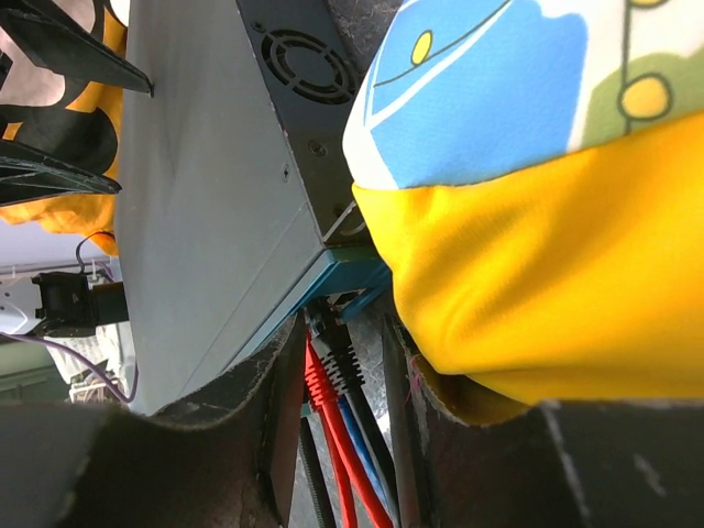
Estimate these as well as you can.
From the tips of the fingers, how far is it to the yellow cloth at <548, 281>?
9.4 centimetres.

